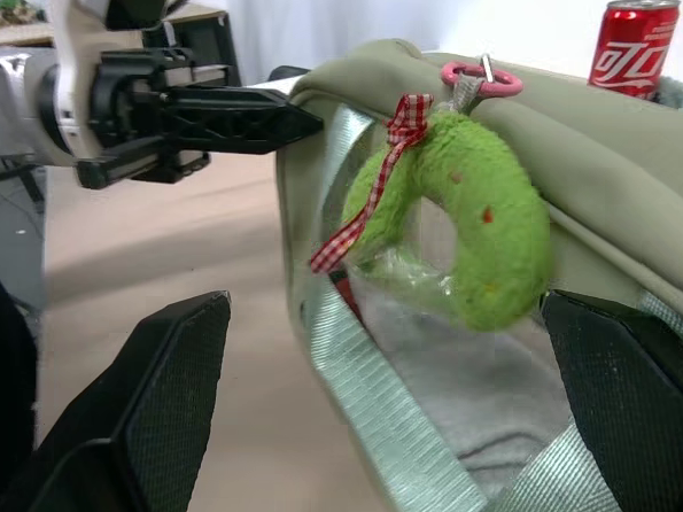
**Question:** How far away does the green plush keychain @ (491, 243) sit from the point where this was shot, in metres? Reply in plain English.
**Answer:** Looking through the camera, the green plush keychain @ (491, 243) is about 0.117 m away.

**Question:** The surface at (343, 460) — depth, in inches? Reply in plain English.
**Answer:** From the lens, the surface at (343, 460) is about 8.4 in away.

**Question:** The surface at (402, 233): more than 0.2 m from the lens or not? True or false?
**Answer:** False.

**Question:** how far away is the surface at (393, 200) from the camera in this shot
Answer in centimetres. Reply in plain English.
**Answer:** The depth of the surface at (393, 200) is 14.0 cm.

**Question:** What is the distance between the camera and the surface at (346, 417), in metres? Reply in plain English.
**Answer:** The depth of the surface at (346, 417) is 0.230 m.

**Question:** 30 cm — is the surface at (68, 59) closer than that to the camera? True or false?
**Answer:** True.

